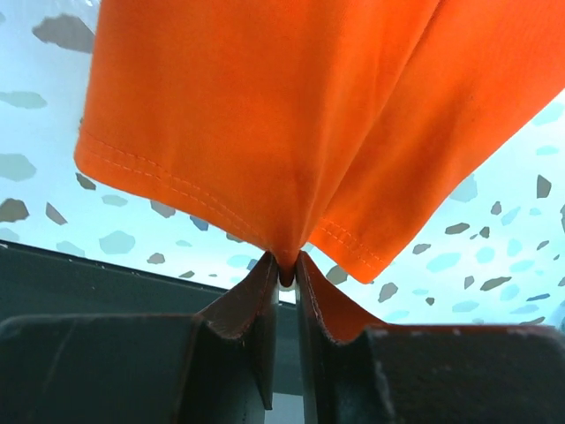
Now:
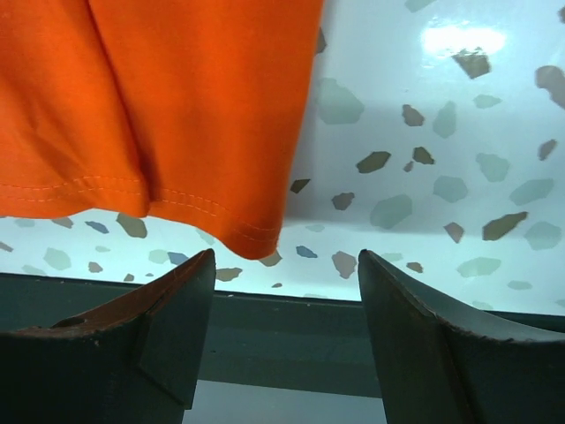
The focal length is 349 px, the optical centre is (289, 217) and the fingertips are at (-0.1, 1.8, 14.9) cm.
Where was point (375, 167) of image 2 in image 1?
[456, 232]
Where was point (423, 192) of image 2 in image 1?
[470, 253]
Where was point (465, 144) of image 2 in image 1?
[510, 231]
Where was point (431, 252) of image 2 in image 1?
[446, 292]
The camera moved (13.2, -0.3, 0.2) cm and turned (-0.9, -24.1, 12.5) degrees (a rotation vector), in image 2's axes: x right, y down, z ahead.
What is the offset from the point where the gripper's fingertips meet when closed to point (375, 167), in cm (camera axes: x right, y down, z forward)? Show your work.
In image 1: (456, 232)
Lens distortion: small
Without the rotation = (456, 232) rotated by (0.9, 24.1, -12.5) degrees = (697, 160)
Shift in x = 697 - 375 = 322 px
Pixels from centre = 697 - 289 = 408 px
Depth = (focal length * move right - pixels from centre * move ahead) / shift = (349 * 13.2 - 408 * 0.2) / 322 = (4606.8 - 81.6) / 322 = 4525.2 / 322 = 14.1 cm
Right of the camera = (x - centre x) * depth / focal length = (375 - 289) * 14.1 / 349 = 3.5 cm
Down from the camera = (y - centre y) * depth / focal length = (167 - 217) * 14.1 / 349 = -2.0 cm
From the fingertips = (right, down, depth) - fingertips = (3.5, -2.0, 14.1) - (-0.1, 1.8, 14.9) = (3.6, -3.8, -0.8) cm
Between the fingers? no
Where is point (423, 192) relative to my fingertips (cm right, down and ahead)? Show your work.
In image 1: (470, 253)
Lens distortion: small
Without the rotation = (470, 253) rotated by (0.9, 24.1, -12.5) degrees = (732, 184)
Shift in x = 732 - 423 = 309 px
Pixels from centre = 732 - 289 = 443 px
Depth = (focal length * move right - pixels from centre * move ahead) / shift = (349 * 13.2 - 443 * 0.2) / 309 = (4606.8 - 88.6) / 309 = 4518.2 / 309 = 14.6 cm
Right of the camera = (x - centre x) * depth / focal length = (423 - 289) * 14.6 / 349 = 5.6 cm
Down from the camera = (y - centre y) * depth / focal length = (192 - 217) * 14.6 / 349 = -1.0 cm
From the fingertips = (right, down, depth) - fingertips = (5.6, -1.0, 14.6) - (-0.1, 1.8, 14.9) = (5.7, -2.8, -0.3) cm
Between the fingers? no
